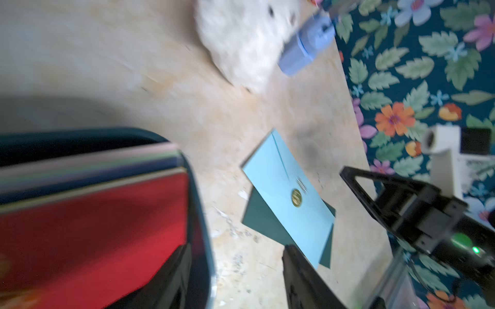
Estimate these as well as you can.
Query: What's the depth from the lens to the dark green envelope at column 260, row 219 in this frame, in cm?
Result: 26.1 centimeters.
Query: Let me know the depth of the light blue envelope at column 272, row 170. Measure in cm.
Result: 29.5 centimeters.
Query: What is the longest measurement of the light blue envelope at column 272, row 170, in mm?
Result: 224 millimeters.
